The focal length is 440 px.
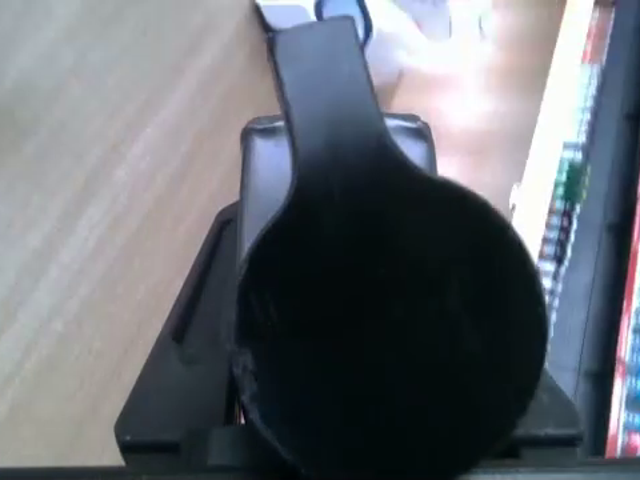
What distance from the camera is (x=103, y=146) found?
0.26m

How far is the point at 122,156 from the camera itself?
0.883 ft

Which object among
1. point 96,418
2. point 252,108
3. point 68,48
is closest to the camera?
point 68,48

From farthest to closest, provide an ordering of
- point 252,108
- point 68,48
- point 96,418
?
point 252,108 → point 96,418 → point 68,48

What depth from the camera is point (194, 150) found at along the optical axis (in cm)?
33.1

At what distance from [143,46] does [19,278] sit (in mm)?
160

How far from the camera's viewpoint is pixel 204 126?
1.105 ft

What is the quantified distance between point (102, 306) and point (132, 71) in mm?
155

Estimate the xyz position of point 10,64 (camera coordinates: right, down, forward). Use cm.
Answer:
(-15.2, -8.6, 19.7)

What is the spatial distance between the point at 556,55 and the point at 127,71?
419 millimetres

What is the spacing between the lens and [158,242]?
0.32 m

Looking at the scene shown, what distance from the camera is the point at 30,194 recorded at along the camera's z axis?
8.64 inches

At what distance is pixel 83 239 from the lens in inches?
10.08

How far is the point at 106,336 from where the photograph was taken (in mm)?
289

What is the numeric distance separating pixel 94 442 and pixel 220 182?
0.22 meters

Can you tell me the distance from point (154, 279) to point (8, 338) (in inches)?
4.27

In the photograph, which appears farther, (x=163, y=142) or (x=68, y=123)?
(x=163, y=142)

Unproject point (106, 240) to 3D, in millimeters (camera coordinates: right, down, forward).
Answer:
(-140, 0, 272)

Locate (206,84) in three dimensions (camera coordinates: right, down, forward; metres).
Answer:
(-0.088, -0.120, 0.327)

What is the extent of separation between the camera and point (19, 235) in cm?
21.9

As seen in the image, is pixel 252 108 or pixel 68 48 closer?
pixel 68 48
